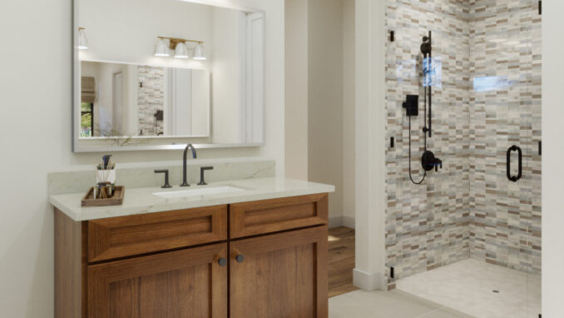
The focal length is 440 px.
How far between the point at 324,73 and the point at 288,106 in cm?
58

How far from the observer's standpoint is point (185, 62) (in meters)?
2.59

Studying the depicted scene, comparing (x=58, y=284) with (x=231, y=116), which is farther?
(x=231, y=116)

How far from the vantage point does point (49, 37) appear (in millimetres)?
2164

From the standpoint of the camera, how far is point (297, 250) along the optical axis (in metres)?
2.38

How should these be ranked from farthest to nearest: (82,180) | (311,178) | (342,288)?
(311,178) > (342,288) > (82,180)

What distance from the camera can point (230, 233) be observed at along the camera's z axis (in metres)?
2.12

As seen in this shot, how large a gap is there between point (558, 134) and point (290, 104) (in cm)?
320

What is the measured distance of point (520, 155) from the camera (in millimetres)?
3598

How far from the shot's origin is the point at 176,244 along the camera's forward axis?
1.98 metres

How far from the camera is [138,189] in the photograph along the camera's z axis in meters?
2.41

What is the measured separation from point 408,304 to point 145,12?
2556 mm

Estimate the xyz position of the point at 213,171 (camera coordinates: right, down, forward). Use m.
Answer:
(-0.42, 0.08, 2.71)

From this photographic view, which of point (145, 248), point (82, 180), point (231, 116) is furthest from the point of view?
point (231, 116)

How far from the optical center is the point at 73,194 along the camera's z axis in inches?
87.5

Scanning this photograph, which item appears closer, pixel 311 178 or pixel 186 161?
pixel 186 161

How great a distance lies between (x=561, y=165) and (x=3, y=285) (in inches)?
114

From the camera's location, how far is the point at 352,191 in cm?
523

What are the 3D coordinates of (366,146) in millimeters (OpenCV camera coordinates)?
(634, -97, 3251)

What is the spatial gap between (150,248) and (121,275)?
6.0 inches

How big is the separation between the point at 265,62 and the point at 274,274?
4.51 feet

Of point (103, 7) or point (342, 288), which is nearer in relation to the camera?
point (103, 7)

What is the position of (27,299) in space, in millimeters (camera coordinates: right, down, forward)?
(-1237, 682, 2172)
